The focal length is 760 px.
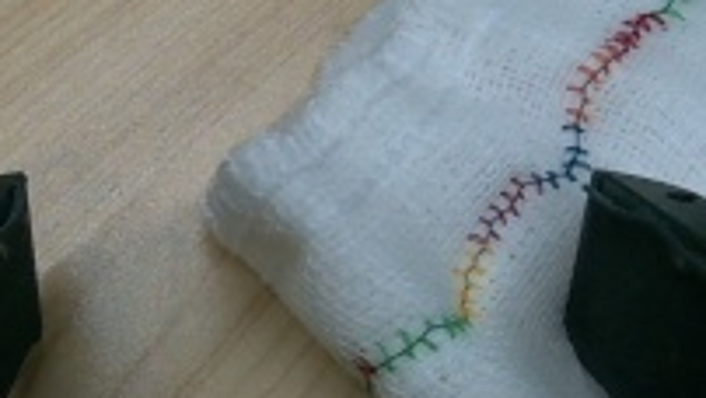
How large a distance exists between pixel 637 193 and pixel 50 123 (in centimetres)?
8.1

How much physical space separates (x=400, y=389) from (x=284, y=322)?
1.00 inches

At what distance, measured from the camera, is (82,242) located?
0.104 m

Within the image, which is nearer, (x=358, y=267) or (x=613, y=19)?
(x=358, y=267)

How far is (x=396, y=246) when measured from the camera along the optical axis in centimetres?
8.9

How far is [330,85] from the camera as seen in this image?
3.96 inches

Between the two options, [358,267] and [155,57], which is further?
[155,57]

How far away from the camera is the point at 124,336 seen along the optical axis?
9.9cm

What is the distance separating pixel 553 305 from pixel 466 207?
0.050 ft

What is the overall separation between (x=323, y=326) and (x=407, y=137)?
0.086 ft

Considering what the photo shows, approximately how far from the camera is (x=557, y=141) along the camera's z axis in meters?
0.101

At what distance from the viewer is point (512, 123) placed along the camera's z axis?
101 mm

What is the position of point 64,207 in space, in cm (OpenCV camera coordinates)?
(-4.2, 0.1, 10.5)

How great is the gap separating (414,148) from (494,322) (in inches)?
0.93

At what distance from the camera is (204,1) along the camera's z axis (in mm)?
125

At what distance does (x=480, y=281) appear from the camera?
8.9 cm

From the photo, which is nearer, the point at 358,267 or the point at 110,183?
the point at 358,267

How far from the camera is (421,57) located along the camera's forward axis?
0.104 m

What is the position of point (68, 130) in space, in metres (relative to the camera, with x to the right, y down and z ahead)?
(-0.043, -0.010, 0.111)

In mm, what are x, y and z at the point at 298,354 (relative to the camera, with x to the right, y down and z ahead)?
(-8, 21, 102)
